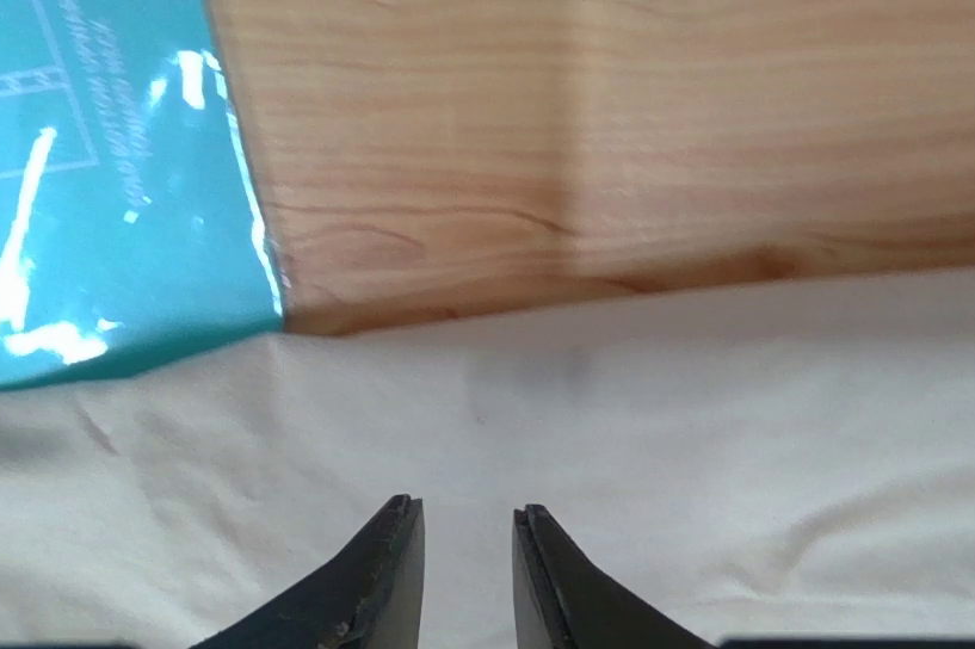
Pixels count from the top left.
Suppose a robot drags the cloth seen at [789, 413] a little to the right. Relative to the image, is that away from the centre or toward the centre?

Away from the centre

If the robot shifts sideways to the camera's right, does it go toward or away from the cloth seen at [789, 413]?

Toward

